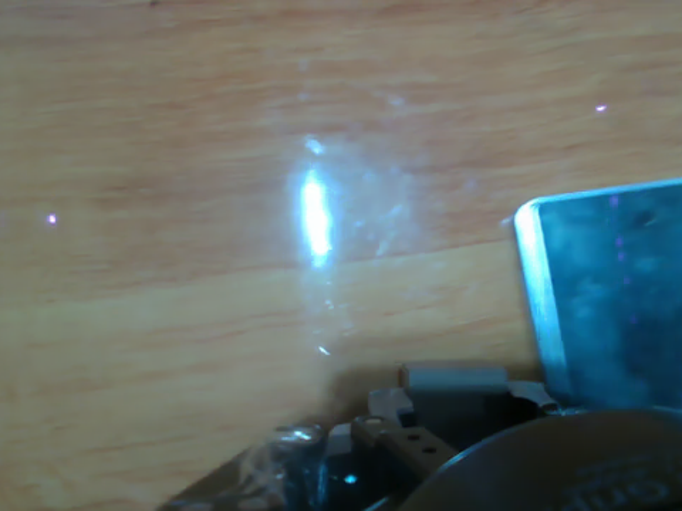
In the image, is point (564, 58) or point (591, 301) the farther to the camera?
point (564, 58)

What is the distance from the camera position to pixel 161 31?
0.910 ft

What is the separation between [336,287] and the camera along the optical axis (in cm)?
26.7

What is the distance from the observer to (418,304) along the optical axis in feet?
0.873

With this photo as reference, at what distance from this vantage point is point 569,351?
250 mm

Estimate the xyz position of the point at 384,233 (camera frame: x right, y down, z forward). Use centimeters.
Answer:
(1.8, -0.9, 26.9)

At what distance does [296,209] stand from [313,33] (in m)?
0.076

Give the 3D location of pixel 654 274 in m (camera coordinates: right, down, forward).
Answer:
(0.121, 0.007, 0.248)

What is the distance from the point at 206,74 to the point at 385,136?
81mm

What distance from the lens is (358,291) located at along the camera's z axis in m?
0.267

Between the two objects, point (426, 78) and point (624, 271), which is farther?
point (426, 78)

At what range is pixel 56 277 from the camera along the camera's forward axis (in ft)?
0.883

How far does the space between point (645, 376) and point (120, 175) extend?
226mm

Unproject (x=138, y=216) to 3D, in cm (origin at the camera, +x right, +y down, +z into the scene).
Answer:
(-8.5, -1.6, 27.1)

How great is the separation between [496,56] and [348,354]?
0.462ft

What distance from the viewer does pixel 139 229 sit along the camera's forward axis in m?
0.271

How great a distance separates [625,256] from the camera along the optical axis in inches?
9.82

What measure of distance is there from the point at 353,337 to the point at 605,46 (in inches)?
6.43

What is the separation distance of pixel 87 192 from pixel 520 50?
7.59 inches

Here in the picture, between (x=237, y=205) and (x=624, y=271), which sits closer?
(x=624, y=271)

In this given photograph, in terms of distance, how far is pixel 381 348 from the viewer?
0.869ft
